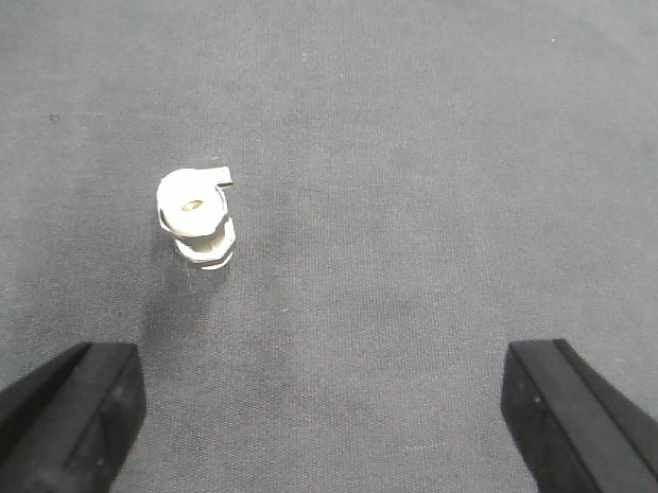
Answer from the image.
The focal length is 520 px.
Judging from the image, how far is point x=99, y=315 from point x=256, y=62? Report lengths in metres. About 0.251 m
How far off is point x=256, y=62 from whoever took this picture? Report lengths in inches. About 18.1 in
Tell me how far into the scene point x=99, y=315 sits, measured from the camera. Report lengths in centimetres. About 36.6 cm
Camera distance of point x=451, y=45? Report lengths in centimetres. About 48.8 cm
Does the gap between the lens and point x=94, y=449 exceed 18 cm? Nope
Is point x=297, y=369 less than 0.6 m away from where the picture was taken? Yep
